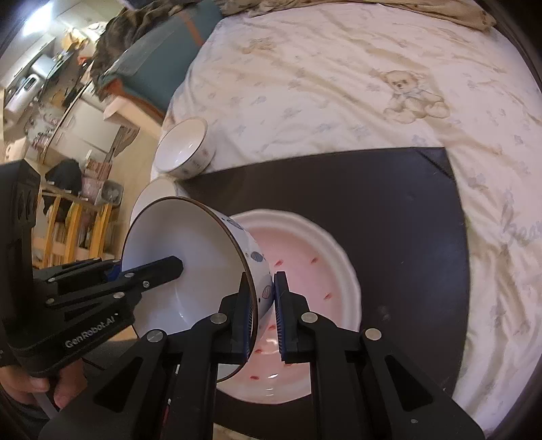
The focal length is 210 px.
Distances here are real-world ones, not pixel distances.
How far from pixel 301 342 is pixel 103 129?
280.4 centimetres

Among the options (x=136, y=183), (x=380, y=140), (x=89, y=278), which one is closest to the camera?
(x=89, y=278)

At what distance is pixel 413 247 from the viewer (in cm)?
17.8

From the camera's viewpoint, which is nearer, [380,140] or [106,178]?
[380,140]

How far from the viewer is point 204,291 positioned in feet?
0.507

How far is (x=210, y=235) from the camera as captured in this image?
0.144 m

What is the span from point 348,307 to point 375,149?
0.193 m

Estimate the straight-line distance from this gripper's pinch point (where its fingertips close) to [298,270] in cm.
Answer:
8.7

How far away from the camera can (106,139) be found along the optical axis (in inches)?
71.49

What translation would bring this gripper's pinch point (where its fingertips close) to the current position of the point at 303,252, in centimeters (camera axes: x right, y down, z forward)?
(3.8, -1.0, 7.0)

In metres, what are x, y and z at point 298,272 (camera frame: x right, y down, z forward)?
(0.036, 0.049, 0.208)

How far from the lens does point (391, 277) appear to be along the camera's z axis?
0.181m

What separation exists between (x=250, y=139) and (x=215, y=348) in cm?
30.7

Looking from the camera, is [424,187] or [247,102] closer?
[424,187]

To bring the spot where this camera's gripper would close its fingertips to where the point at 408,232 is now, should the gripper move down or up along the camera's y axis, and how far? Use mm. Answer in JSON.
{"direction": "up", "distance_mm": 29}

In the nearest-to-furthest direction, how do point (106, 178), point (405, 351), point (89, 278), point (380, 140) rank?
1. point (89, 278)
2. point (405, 351)
3. point (380, 140)
4. point (106, 178)

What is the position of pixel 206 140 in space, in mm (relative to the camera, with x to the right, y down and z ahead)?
(-87, -130, 295)

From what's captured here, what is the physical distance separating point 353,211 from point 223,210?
174 mm

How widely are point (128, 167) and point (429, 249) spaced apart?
1.973 metres

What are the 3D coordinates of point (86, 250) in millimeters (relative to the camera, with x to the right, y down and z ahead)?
(-1335, 194, 1149)

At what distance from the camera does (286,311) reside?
0.086 m

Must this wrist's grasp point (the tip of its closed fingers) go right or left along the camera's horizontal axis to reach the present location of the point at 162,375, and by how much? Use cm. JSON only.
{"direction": "left", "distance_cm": 3.6}

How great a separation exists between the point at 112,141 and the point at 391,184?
2.774 meters

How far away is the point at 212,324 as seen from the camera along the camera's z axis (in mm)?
75

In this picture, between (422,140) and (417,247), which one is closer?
(417,247)

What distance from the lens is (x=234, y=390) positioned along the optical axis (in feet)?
0.533

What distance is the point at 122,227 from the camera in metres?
1.268
